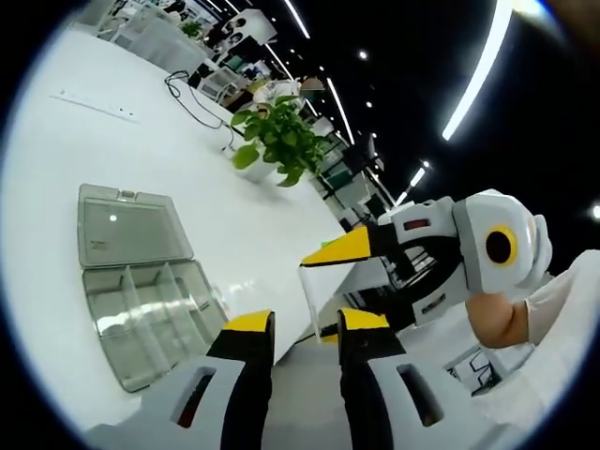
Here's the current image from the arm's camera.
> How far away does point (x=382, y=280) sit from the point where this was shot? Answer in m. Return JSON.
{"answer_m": 1.089}
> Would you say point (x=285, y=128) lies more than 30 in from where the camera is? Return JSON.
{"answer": false}
